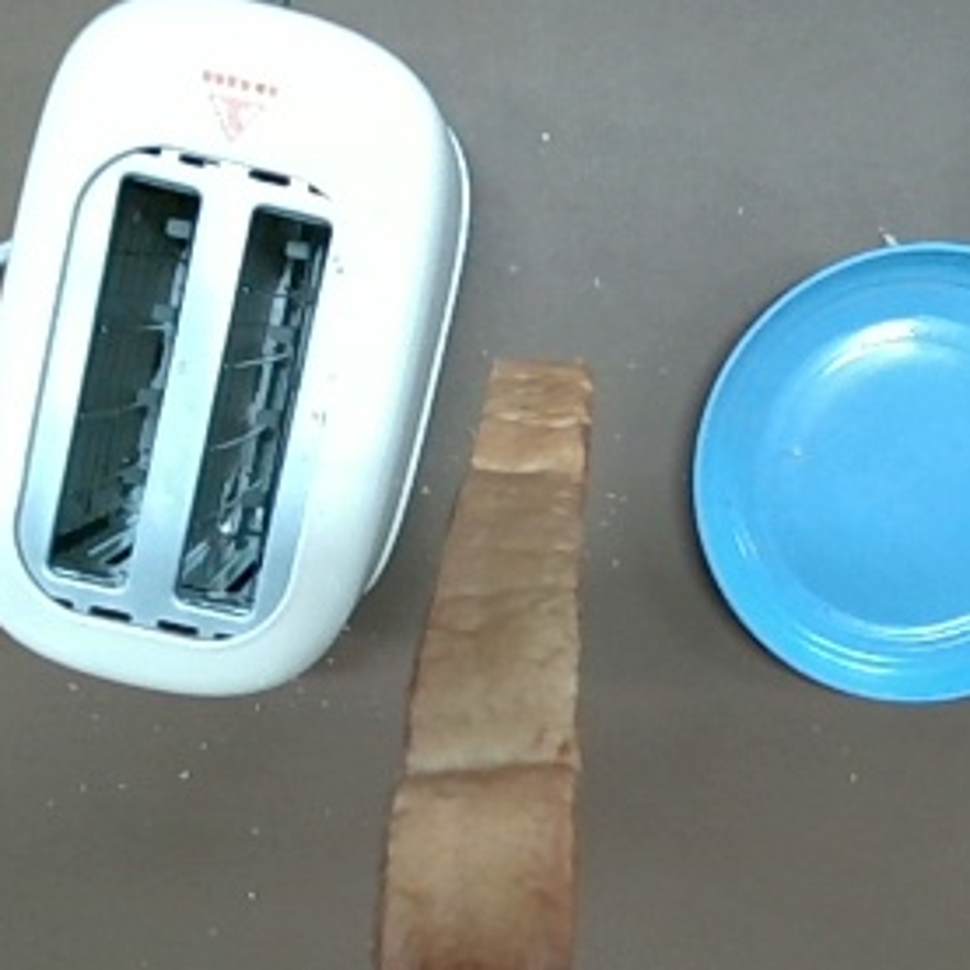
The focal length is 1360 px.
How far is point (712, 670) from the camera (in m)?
0.612
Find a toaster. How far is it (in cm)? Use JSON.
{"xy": [243, 211], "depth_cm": 42.0}
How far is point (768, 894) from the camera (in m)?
0.629
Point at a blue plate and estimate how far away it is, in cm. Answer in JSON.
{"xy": [919, 481], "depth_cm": 59.6}
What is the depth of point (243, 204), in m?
0.419
